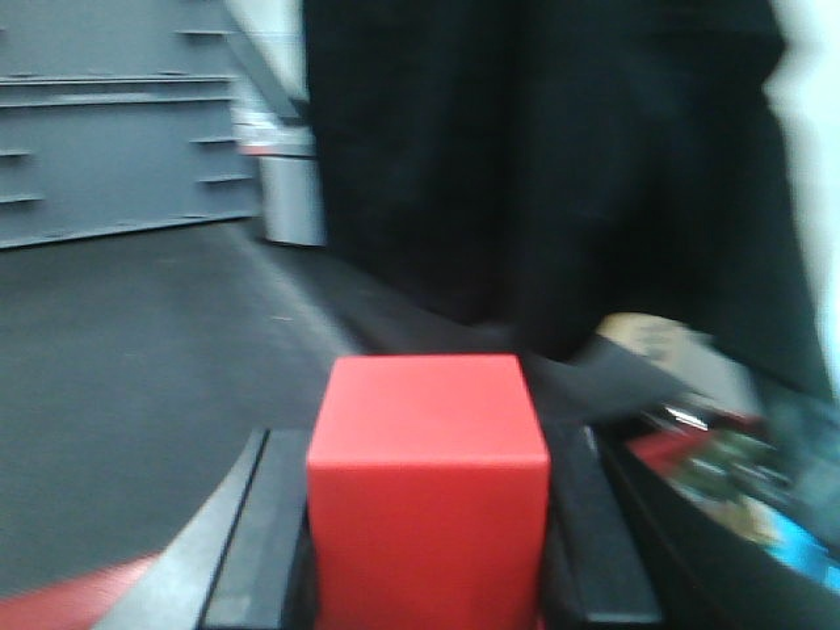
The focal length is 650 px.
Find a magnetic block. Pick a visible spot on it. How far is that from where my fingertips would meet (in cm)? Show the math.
Where the fingertips would meet: pixel (420, 455), depth ~ 12.0 cm
Magnetic block: pixel (427, 462), depth ~ 8.3 cm
Ahead = object depth - fingertip depth = 8.3 - 12.0 = -3.7 cm
Right of the fingertips ~ 0.1 cm
Down from the fingertips ~ -0.9 cm
Total distance = sqrt(ahead**2 + right**2 + down**2) = sqrt((-3.7)**2 + 0.1**2 + (-0.9)**2) = 3.8 cm
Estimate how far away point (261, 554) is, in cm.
8.2
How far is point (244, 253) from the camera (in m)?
0.983
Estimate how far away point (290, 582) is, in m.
0.082
